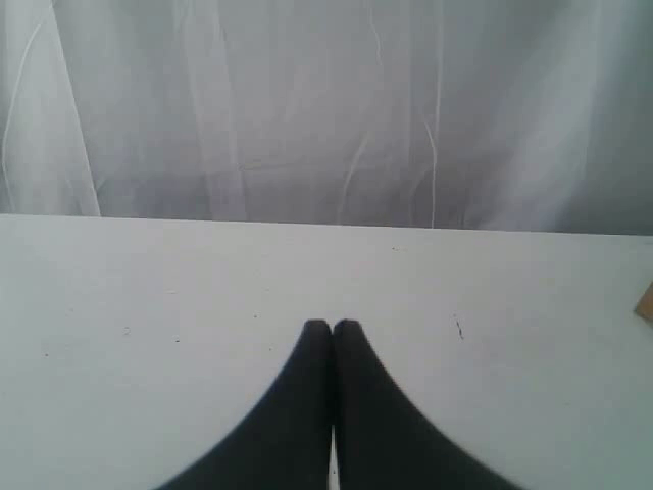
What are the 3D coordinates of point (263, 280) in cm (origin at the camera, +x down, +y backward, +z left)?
(6.8, -58.9, 7.3)

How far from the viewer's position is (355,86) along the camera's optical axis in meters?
0.750

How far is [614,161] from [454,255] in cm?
30.7

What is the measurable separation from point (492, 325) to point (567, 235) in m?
0.303

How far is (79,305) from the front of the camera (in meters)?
0.532

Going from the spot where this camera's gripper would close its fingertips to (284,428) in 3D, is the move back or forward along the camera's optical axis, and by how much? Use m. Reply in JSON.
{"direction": "back", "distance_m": 0.046}

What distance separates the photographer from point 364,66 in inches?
29.05

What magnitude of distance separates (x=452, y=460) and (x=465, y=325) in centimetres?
46.0

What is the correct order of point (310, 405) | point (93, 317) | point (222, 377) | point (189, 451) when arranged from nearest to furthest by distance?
point (310, 405)
point (189, 451)
point (222, 377)
point (93, 317)

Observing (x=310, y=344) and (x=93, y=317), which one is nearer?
(x=310, y=344)

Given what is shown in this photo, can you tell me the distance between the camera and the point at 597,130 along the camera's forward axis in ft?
2.419

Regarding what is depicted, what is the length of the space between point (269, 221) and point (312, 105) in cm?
21.0

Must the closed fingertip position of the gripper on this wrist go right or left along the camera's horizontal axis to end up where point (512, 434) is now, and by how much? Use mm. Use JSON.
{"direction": "right", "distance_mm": 133}

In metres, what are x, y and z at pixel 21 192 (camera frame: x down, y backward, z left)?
(-0.050, -0.863, 0.517)

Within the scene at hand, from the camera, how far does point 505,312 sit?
1.722 ft

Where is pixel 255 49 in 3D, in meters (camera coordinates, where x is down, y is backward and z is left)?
(-0.255, -0.746, 0.104)

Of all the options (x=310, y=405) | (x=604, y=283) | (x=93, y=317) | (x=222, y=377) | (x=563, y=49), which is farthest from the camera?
(x=563, y=49)

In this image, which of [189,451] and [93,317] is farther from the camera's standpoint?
[93,317]

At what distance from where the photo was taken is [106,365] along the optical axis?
1.439 ft

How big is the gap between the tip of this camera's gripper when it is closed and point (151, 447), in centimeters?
29.5

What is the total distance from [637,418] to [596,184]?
18.56 inches

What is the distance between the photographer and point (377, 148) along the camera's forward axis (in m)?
0.785

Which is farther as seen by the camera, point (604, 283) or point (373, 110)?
point (373, 110)

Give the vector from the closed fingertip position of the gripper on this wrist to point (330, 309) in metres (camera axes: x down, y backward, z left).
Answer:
(0.061, -0.408, -0.002)

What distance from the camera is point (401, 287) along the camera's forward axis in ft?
1.887

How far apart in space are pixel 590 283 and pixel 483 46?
1.152 feet

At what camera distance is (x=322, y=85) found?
2.478 feet
